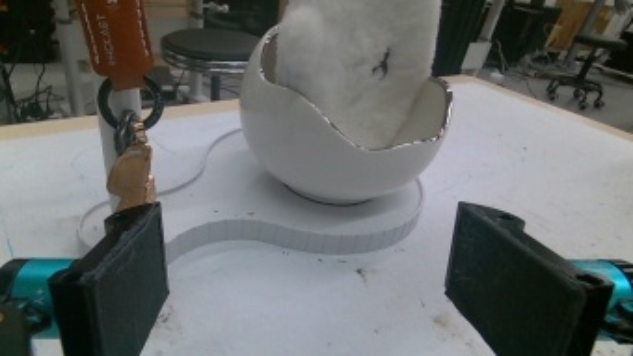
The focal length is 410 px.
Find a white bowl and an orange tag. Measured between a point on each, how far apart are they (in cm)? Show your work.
White bowl: pixel (339, 172), depth ≈ 22.9 cm
Orange tag: pixel (114, 56), depth ≈ 16.0 cm
Offset in the image plane ≈ 10.8 cm
Depth offset = 22.9 - 16.0 = 6.9 cm
Straight-line distance = √(offset in the image plane² + depth offset²) = √(10.8² + 6.9²) = 12.8 cm
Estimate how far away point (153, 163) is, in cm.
30.6
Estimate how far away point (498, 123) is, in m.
0.49
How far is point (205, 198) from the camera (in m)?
0.26
